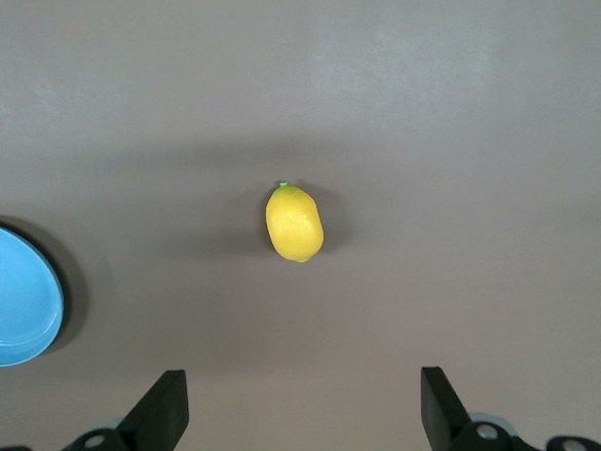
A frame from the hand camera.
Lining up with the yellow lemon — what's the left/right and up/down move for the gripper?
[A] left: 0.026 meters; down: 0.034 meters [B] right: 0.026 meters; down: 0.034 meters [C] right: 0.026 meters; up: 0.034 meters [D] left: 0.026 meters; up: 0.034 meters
[D] left: 0.026 meters; up: 0.034 meters
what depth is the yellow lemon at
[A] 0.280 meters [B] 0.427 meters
[B] 0.427 meters
